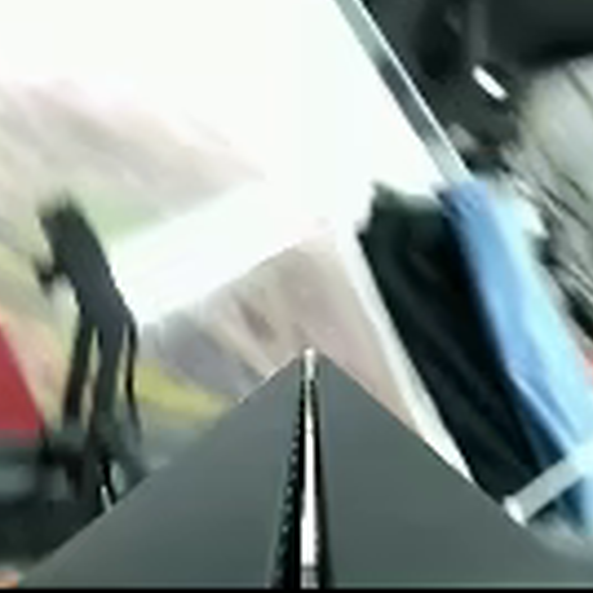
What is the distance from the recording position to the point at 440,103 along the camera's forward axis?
203.3cm

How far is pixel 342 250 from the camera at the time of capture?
3.411 feet

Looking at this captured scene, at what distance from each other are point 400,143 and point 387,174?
2.88 inches

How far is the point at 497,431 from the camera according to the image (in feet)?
3.247

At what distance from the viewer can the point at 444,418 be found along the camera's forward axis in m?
1.004

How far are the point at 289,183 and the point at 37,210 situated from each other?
31.1 cm

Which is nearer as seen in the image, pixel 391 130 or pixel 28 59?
pixel 28 59

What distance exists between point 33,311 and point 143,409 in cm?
10.6

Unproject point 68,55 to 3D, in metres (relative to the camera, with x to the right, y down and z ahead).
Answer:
(-0.193, -0.204, 0.892)

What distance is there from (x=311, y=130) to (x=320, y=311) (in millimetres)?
232

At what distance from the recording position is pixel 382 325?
102.2 centimetres

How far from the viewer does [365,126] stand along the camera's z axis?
3.911 ft

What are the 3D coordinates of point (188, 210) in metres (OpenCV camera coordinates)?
(-0.092, -0.074, 0.903)

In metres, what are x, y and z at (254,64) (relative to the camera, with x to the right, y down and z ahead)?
(-0.044, -0.241, 1.091)

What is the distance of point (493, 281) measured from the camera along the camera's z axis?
3.241ft

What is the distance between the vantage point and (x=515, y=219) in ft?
3.328

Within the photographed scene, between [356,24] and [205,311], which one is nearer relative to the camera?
[205,311]

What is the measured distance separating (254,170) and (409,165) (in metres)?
0.282

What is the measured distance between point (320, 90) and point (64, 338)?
0.526m

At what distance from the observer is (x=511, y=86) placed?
2043 millimetres

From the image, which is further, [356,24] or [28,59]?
[356,24]
